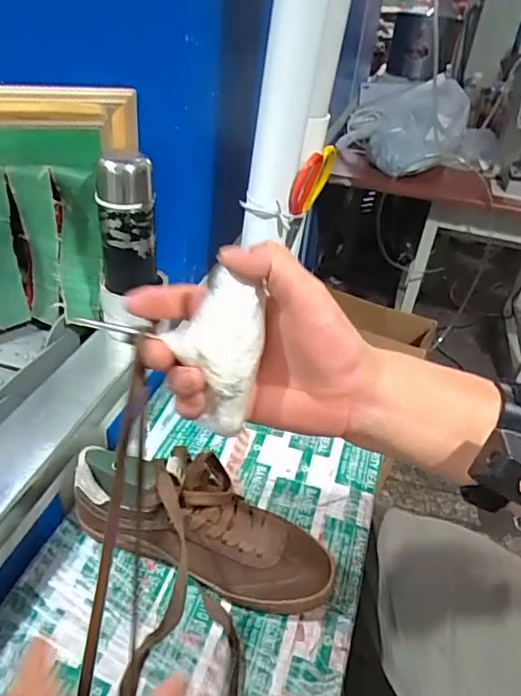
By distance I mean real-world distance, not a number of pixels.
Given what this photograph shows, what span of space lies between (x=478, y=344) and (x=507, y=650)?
1805 millimetres

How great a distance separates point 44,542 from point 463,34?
2126 mm

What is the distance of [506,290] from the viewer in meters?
2.392

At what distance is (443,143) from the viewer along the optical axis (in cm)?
164.5

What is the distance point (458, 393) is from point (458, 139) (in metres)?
1.549

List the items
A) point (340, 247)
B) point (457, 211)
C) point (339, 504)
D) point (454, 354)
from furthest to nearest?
1. point (340, 247)
2. point (454, 354)
3. point (457, 211)
4. point (339, 504)

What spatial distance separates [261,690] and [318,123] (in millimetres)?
676

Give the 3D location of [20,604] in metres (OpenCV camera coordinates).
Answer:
(-0.223, 0.238, 0.505)

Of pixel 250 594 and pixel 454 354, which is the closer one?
pixel 250 594

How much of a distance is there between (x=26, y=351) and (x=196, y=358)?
0.488 metres

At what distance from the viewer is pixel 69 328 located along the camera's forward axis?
0.726 metres

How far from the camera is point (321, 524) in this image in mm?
606

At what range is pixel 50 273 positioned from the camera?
2.375ft

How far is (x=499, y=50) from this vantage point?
6.202 ft

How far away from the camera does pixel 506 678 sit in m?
0.445

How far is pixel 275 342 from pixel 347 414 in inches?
2.57

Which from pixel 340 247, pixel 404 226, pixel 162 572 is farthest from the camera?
pixel 340 247

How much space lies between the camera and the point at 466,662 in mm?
469

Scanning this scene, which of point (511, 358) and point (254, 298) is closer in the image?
point (254, 298)

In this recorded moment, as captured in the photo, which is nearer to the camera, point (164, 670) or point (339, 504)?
point (164, 670)

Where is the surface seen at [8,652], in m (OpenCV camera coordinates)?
(-0.219, 0.264, 0.471)

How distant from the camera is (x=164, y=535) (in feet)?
1.672

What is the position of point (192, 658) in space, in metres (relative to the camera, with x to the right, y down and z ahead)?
(-0.061, 0.276, 0.484)
